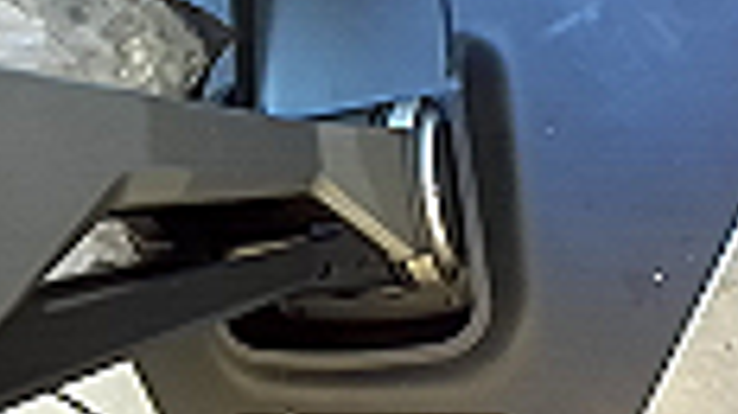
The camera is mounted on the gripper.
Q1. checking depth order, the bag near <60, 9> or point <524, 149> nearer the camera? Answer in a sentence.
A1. Between the bag near <60, 9> and point <524, 149>, the one that comes first in depth is the bag near <60, 9>.

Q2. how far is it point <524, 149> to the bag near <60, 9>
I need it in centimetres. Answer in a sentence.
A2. Going straight from point <524, 149> to the bag near <60, 9> covers 27.3 cm.

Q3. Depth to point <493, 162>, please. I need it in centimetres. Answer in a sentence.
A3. Point <493, 162> appears at a camera distance of 38.0 cm.

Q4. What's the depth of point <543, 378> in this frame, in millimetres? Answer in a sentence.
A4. Relative to the camera, point <543, 378> sits at a depth of 369 mm.

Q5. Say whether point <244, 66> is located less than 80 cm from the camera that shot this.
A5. yes

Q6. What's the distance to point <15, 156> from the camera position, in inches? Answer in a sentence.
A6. Looking through the camera, point <15, 156> is about 5.3 in away.

